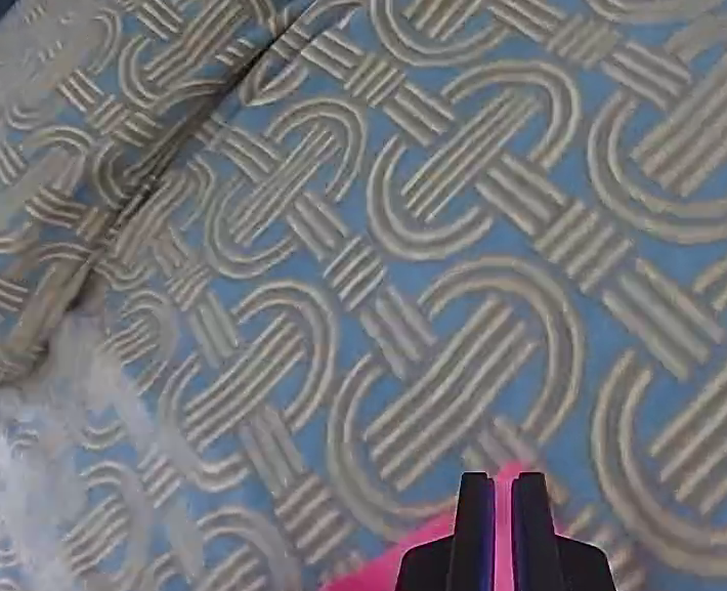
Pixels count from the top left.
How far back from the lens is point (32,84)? 31.5 cm.
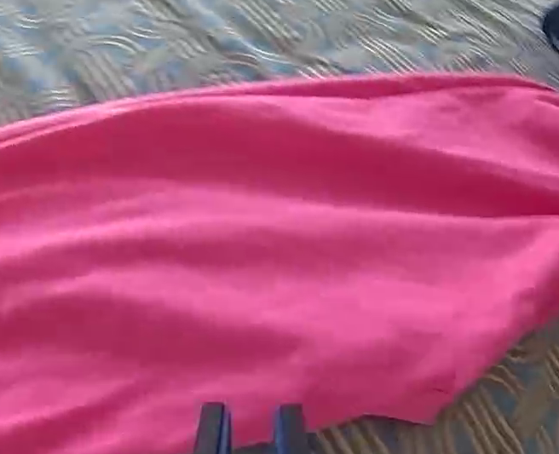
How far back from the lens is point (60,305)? 21.1 cm.
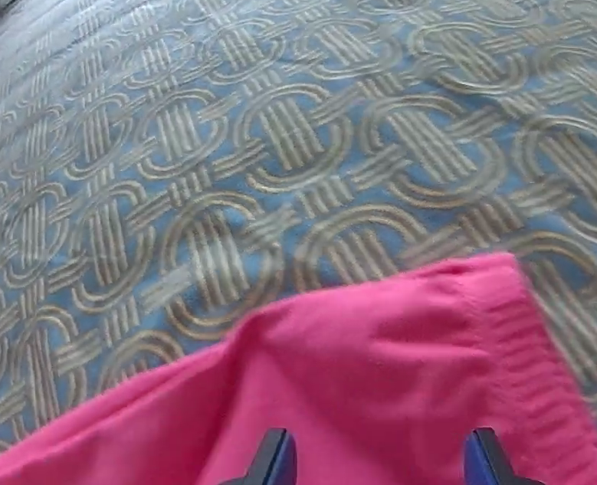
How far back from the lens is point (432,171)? 22.3 cm.
